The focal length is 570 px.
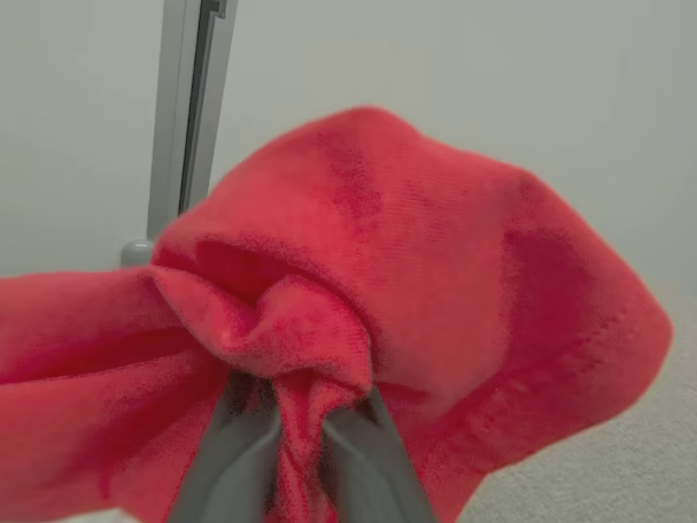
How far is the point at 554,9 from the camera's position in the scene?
64.2 cm

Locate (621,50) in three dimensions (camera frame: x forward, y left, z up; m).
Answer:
(0.708, -0.326, 0.252)

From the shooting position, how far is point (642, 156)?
82.2 centimetres

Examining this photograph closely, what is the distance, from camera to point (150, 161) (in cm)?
54.0

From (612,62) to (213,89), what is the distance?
1.588ft

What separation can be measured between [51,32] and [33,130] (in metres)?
0.084

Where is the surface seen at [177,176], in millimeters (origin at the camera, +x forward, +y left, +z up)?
(563, 172, 85)

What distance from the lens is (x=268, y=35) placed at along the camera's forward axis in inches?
21.12

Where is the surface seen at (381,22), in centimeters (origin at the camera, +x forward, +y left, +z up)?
(57.3, -3.1, 23.4)

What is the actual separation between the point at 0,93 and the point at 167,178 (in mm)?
159

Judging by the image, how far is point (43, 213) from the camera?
0.519 metres

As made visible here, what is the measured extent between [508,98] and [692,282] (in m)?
0.630

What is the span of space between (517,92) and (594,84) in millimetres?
113

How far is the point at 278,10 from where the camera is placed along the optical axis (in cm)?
53.0

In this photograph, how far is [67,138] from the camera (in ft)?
1.628

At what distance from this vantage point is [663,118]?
79.8 cm

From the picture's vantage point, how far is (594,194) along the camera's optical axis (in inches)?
32.52

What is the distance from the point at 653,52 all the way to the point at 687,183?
0.861 feet
